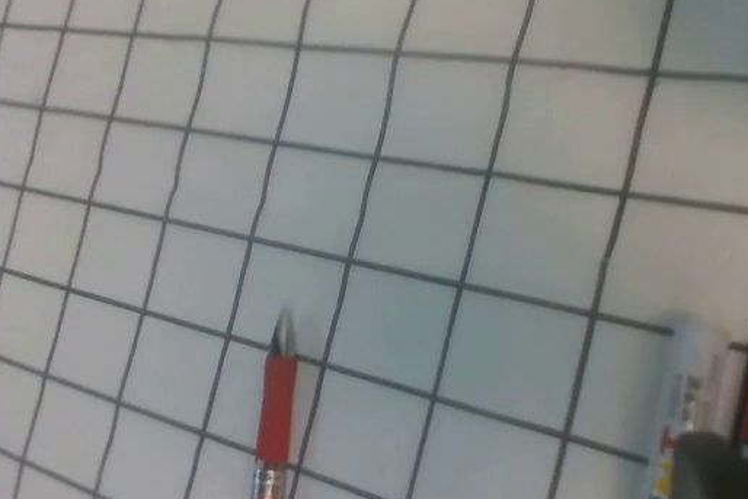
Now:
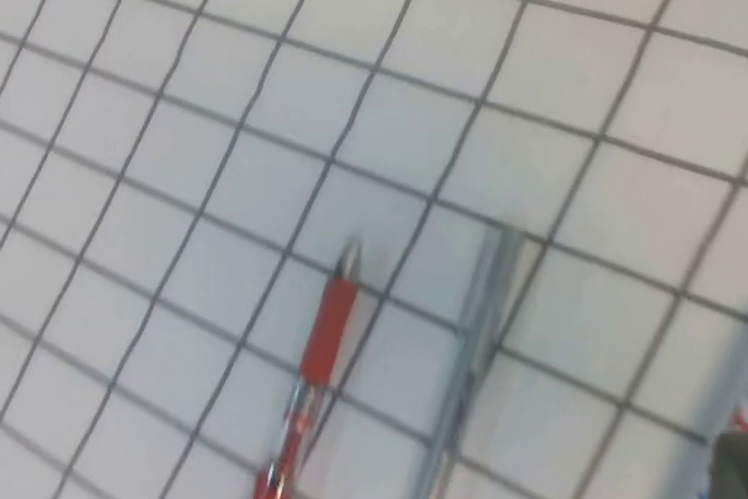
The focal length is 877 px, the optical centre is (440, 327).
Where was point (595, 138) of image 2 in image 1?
[486, 175]
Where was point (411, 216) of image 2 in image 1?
[333, 280]
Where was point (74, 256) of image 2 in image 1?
[41, 373]
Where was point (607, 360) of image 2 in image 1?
[538, 393]
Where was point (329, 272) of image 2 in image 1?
[268, 349]
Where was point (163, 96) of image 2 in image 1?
[93, 204]
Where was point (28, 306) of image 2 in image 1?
[9, 429]
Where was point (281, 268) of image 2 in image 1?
[225, 352]
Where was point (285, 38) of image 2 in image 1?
[192, 128]
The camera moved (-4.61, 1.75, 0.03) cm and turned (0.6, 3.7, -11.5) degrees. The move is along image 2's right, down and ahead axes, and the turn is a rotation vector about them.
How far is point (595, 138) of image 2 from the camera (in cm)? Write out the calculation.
In image 1: (486, 175)
Lens distortion: small
Without the rotation = (486, 175) rotated by (-0.6, -3.7, 11.5) degrees = (458, 191)
Parallax in x = 458 - 595 = -137 px
Pixels from centre = 458 - 440 = 18 px
Depth = (focal length × move right - pixels from centre × move ahead) / parallax = (877 × (-4.61) - 18 × 0.03) / (-137) = (-4042.97 - 0.54) / (-137) = -4043.51 / (-137) = 29.5 cm
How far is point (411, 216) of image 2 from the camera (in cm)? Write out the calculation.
In image 1: (333, 280)
Lens distortion: small
Without the rotation = (333, 280) rotated by (-0.6, -3.7, 11.5) degrees = (286, 262)
Parallax in x = 286 - 411 = -125 px
Pixels from centre = 286 - 440 = -154 px
Depth = (focal length × move right - pixels from centre × move ahead) / parallax = (877 × (-4.61) - (-154) × 0.03) / (-125) = (-4042.97 - (-4.62)) / (-125) = -4038.35 / (-125) = 32.3 cm
